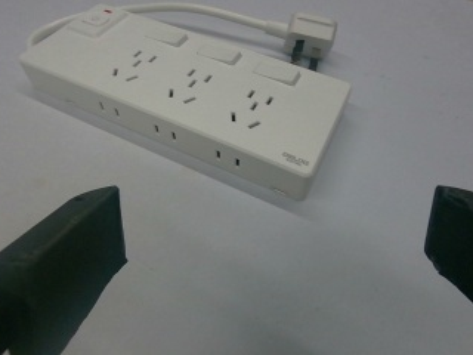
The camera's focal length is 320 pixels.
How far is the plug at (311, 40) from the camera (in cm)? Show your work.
Real span ≈ 3.3 cm
Edges: (288, 35), (331, 45)
Span in the image = √((331 - 288)² + (45 - 35)²) = 44 px
Depth = focal length × real span / span in the image = 320 × 3.3 / 44 = 24.0 cm
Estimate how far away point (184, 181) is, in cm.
19.5
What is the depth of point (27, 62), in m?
0.216
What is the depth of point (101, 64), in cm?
21.6
